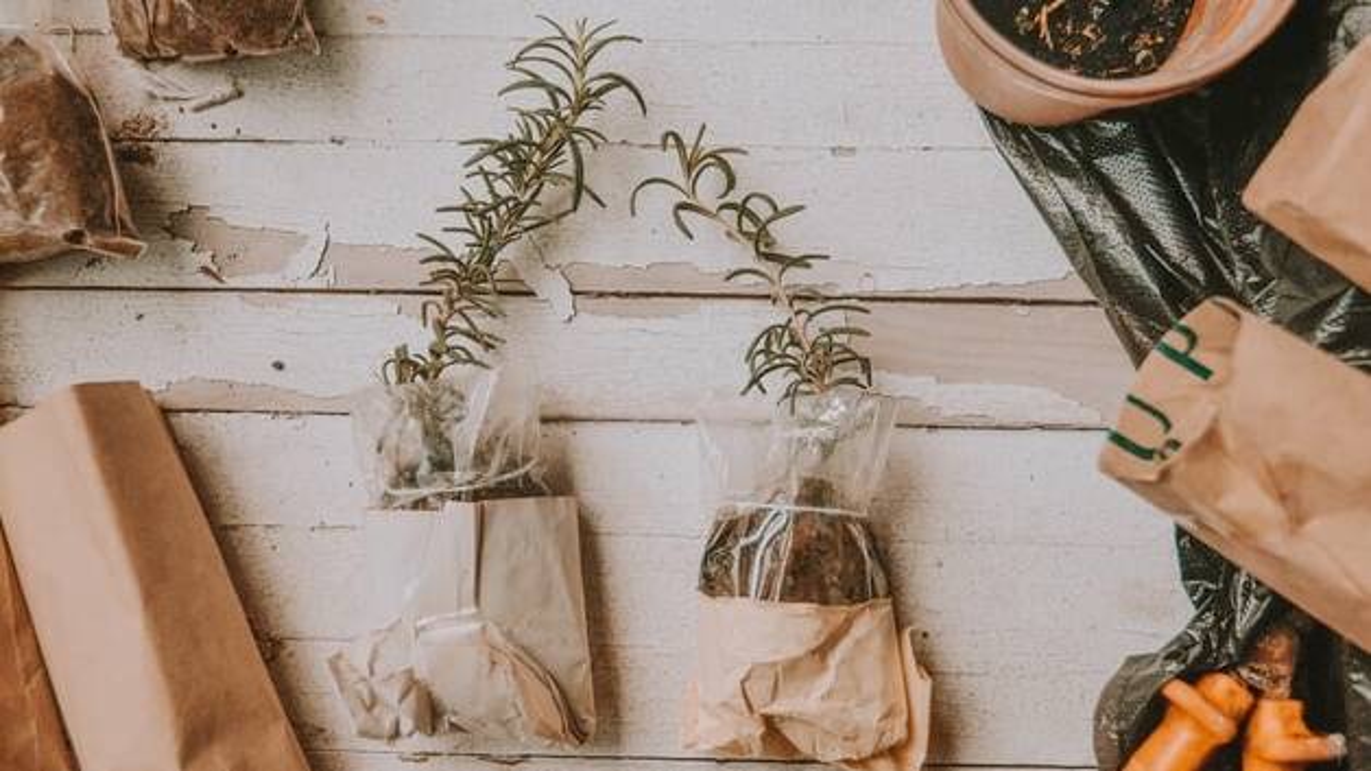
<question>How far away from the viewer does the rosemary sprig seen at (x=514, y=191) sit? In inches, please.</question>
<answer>About 37.5 inches.</answer>
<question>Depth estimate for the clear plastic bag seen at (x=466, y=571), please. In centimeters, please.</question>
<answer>About 92.4 centimeters.</answer>
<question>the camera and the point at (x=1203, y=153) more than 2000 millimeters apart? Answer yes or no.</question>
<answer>No.</answer>
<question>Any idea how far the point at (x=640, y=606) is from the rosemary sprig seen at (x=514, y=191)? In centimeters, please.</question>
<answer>About 21.9 centimeters.</answer>
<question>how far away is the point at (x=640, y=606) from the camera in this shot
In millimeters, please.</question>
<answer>About 988 millimeters.</answer>
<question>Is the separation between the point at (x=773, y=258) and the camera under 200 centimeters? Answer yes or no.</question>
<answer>Yes.</answer>
